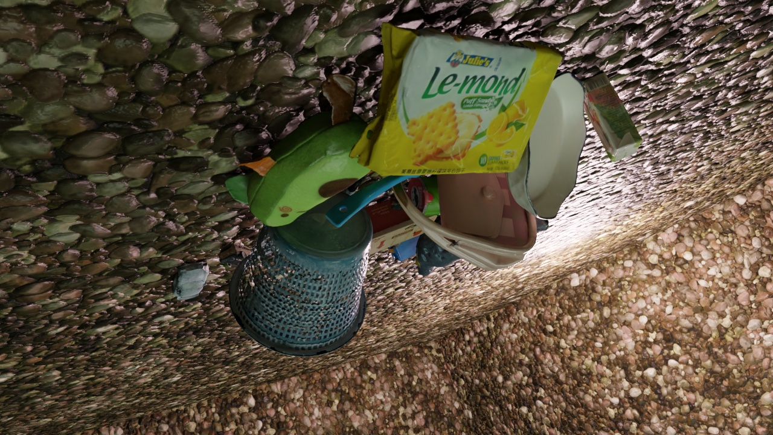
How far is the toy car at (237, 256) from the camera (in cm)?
96.6
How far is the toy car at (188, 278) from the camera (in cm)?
99.5
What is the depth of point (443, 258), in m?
1.02
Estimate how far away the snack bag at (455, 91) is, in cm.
62.8
